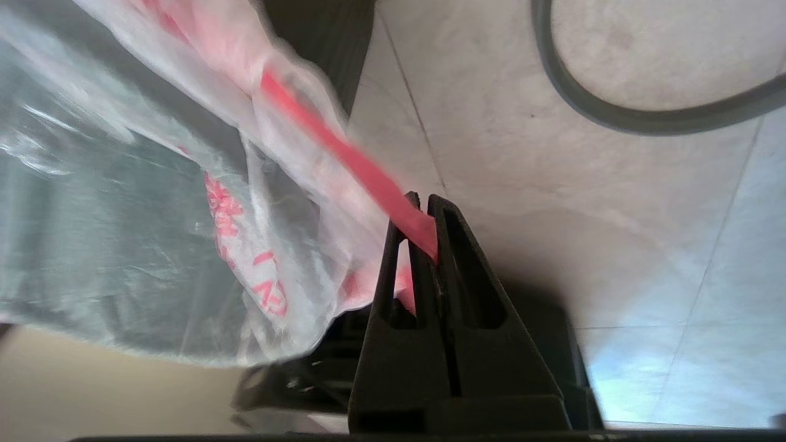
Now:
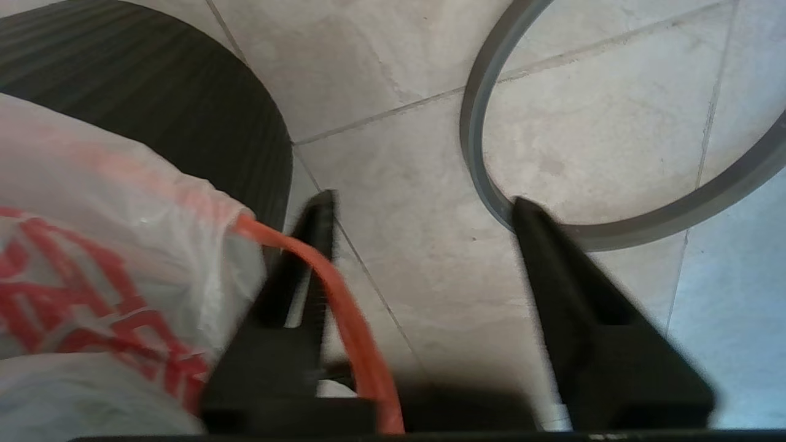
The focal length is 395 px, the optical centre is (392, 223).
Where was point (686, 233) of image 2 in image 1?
[756, 130]
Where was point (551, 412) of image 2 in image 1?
[584, 318]
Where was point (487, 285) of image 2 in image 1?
[540, 169]
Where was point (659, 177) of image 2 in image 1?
[735, 59]
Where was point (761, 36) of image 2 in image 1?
out of view
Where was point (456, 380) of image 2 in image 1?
[498, 270]
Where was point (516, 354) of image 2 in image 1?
[558, 249]
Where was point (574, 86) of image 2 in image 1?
out of view
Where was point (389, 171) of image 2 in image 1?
[460, 35]
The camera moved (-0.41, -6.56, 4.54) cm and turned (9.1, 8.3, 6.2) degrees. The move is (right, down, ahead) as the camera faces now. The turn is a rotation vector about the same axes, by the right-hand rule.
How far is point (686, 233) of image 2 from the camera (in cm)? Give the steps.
In image 1: (756, 130)
Lens distortion: too large to triangulate
Estimated depth ≈ 35.7 cm
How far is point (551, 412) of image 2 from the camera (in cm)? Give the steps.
In image 1: (584, 318)
Lens distortion: small
Without the rotation = (584, 318) rotated by (-9.1, -8.3, -6.2) degrees = (537, 361)
Parallax in y = 361 - 412 = -51 px
Pixels from centre = 361 - 223 = 138 px
Depth = (focal length * move down - pixels from centre * move ahead) / parallax = (395 * (-6.56) - 138 * 4.54) / (-51) = (-2591.2 - 626.52) / (-51) = -3217.72 / (-51) = 63.1 cm
